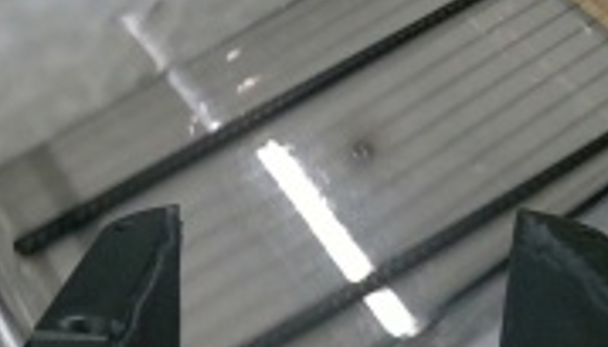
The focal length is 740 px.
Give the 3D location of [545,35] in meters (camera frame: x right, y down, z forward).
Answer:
(0.094, -0.054, 0.297)

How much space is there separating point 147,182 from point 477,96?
0.126m

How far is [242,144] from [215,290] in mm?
57

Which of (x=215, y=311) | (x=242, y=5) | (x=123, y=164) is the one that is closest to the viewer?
(x=215, y=311)

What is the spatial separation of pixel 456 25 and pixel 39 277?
0.185 m

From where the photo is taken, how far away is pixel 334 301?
24.2cm

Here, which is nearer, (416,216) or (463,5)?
(416,216)

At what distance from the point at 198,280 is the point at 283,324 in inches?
1.28

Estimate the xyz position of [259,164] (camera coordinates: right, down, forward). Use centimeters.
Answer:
(-1.6, -0.3, 26.7)

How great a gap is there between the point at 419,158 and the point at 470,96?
0.034 meters

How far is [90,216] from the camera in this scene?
25.5 cm

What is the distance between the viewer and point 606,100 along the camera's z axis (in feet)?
0.923

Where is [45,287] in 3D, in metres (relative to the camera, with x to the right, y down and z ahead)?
(-0.087, 0.038, 0.244)

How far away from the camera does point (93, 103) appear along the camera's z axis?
0.906ft

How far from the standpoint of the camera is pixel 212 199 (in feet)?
0.854

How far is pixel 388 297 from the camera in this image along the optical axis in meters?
0.243

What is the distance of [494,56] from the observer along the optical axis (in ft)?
0.956

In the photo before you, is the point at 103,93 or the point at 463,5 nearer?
the point at 103,93

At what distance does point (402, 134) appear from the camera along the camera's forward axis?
274 mm

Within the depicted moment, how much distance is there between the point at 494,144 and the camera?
0.272 meters

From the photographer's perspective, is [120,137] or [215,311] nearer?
[215,311]

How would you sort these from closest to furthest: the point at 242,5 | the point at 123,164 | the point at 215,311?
the point at 215,311 → the point at 123,164 → the point at 242,5

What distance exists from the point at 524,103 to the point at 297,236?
10.1 centimetres
